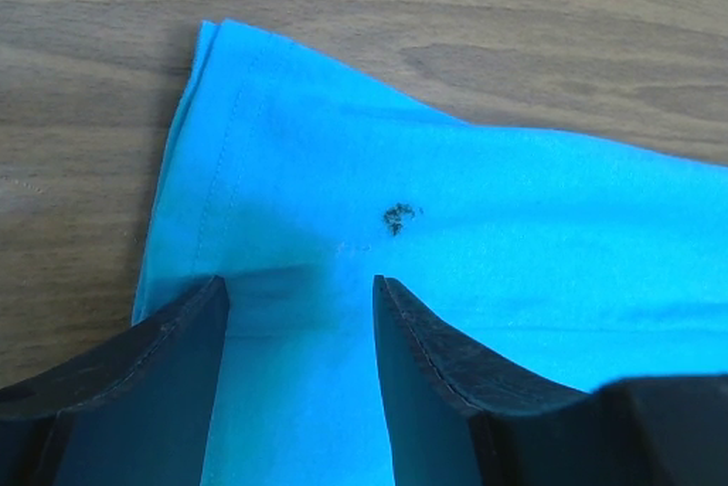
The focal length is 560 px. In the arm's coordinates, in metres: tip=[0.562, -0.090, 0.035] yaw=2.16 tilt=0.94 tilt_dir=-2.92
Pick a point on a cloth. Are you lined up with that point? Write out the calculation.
Cloth: pixel (594, 260)
Where the gripper would land if it went straight down: (283, 281)
Gap right in the image ≈ 0.123 m
Gap up in the image ≈ 0.001 m
Image right, in the arm's axes = (cos(yaw), sin(yaw)) = (cos(2.16), sin(2.16)) = (-0.556, 0.831)
Image up, in the arm's axes = (-sin(yaw), cos(yaw)) = (-0.831, -0.556)
Move = gap right × image right + gap up × image up = 0.123 × (-0.556, 0.831) + 0.001 × (-0.831, -0.556) = (-0.069, 0.102) m
New position = tip + move = (0.562, -0.090) + (-0.069, 0.102) = (0.493, 0.012) m
Length of the move = √((-0.069)² + 0.102²) = 0.123 m
Lined up (within 0.02 m)? 0.123 ≥ 0.02, so no
